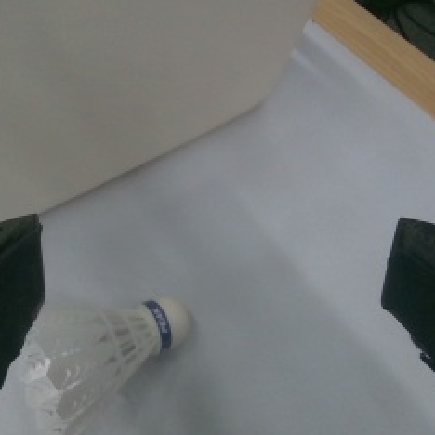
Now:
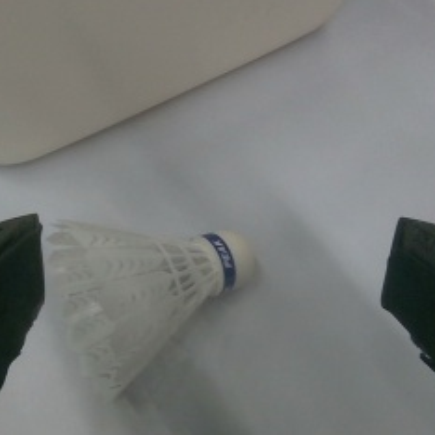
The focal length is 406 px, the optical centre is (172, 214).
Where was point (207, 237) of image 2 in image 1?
[147, 304]
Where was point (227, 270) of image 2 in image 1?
[164, 335]
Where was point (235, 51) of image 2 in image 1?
[178, 133]
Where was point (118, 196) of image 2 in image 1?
[74, 262]
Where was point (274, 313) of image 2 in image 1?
[208, 367]
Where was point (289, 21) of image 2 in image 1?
[225, 107]
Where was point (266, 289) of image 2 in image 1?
[203, 345]
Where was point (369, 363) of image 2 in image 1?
[288, 409]
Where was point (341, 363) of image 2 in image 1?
[265, 410]
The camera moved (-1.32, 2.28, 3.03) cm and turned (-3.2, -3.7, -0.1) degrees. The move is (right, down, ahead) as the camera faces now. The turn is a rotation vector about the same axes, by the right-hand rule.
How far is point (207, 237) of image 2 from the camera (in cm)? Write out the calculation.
Same point in image 1: (147, 304)
Lens distortion: small
With the camera's turn undone = (147, 304) rotated by (3.2, 3.7, 0.1) degrees = (173, 280)
Parallax in y = 280 - 237 = 43 px
Pixels from centre = 280 - 214 = 66 px
Depth = (focal length · move down - pixels from centre · move ahead) / parallax = (406 · 2.28 - 66 · 3.03) / 43 = (925.68 - 199.98) / 43 = 725.7 / 43 = 16.9 cm
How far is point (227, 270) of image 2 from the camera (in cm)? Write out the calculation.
Same point in image 1: (164, 335)
Lens distortion: small
With the camera's turn undone = (164, 335) rotated by (3.2, 3.7, 0.1) degrees = (190, 311)
Parallax in y = 311 - 270 = 41 px
Pixels from centre = 311 - 214 = 97 px
Depth = (focal length · move down - pixels from centre · move ahead) / parallax = (406 · 2.28 - 97 · 3.03) / 41 = (925.68 - 293.91) / 41 = 631.77 / 41 = 15.4 cm
